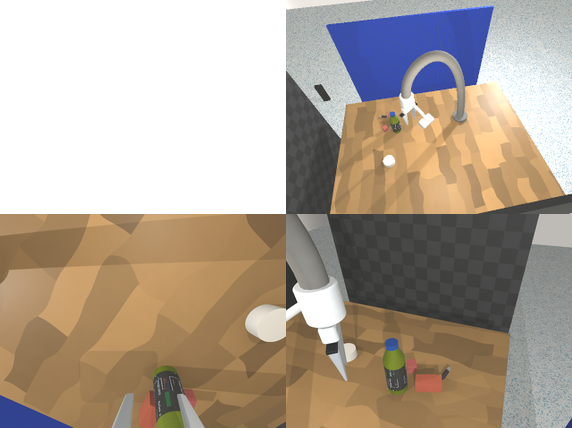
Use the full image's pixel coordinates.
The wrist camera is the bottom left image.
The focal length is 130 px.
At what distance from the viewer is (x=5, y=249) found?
0.653ft

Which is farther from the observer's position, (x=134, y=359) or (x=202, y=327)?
(x=134, y=359)

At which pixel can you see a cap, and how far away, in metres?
[267,323], 0.210 metres

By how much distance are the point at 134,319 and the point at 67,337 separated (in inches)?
5.16

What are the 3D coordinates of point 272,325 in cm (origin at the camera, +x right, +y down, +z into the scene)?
(20.5, 0.7, 21.2)

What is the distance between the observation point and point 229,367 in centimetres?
27.4

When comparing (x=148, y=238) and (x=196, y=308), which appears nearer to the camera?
(x=148, y=238)

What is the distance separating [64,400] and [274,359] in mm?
459

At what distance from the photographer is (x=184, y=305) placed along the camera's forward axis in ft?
0.749

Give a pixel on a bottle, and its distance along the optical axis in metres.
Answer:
(167, 397), 0.206 metres

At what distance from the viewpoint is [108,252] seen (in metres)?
0.200

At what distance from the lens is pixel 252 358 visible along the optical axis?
266mm

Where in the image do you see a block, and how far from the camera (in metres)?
[148, 411], 0.271 metres

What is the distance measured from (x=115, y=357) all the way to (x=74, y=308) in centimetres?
12.0

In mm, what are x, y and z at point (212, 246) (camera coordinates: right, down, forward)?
(102, -110, 197)

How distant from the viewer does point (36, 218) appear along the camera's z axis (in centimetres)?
18.5

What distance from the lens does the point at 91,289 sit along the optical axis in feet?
0.721

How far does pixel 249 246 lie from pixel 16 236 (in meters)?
0.339

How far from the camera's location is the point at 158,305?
0.228 m

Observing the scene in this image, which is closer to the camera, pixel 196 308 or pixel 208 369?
pixel 196 308
